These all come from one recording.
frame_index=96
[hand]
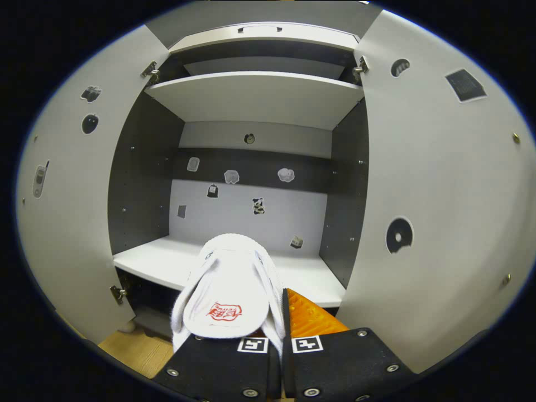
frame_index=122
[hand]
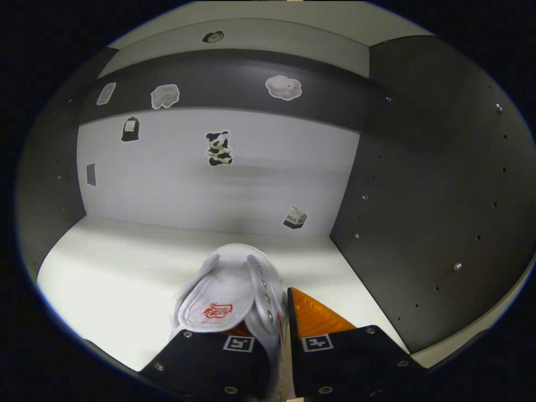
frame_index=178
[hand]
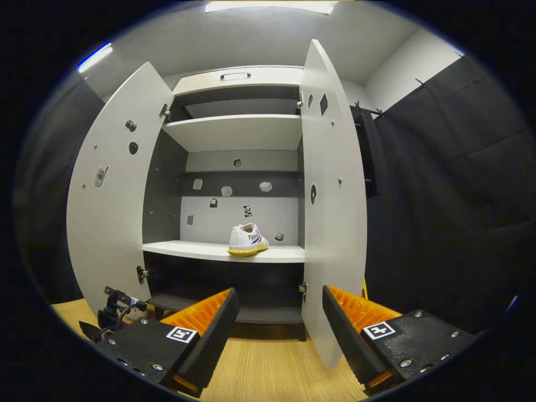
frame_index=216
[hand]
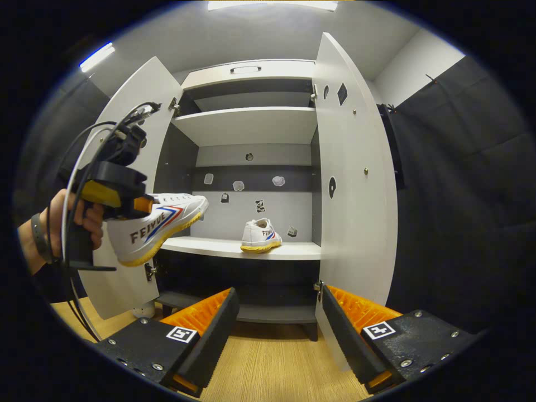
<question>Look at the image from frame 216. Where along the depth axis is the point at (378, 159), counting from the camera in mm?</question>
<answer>Around 155 millimetres</answer>
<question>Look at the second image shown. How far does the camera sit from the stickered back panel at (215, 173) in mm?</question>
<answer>Around 239 millimetres</answer>
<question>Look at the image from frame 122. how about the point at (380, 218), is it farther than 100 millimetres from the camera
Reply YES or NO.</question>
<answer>YES</answer>
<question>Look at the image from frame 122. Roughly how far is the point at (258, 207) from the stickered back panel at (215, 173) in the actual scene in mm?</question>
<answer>Around 87 millimetres</answer>
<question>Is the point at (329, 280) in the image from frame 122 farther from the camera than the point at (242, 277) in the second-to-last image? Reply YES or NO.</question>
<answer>NO</answer>
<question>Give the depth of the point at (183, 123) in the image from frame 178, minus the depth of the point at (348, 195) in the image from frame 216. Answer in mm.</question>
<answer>263 millimetres</answer>
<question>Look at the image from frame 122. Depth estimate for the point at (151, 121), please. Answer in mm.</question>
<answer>Around 190 millimetres</answer>
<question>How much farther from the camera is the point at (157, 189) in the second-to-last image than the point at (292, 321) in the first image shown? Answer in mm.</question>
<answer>463 millimetres</answer>
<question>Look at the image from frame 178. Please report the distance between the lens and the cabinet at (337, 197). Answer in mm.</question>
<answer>Around 222 millimetres</answer>
